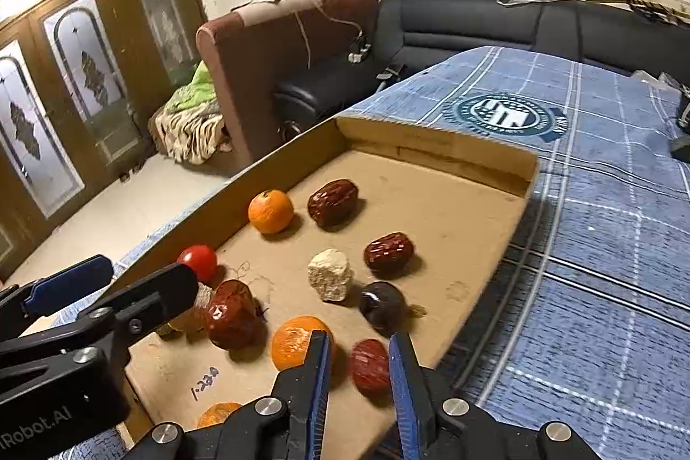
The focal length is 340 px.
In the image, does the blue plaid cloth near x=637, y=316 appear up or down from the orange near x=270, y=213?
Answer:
down
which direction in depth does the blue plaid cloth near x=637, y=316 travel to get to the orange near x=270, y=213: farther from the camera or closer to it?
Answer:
farther
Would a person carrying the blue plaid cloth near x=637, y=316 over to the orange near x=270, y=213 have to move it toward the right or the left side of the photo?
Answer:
left
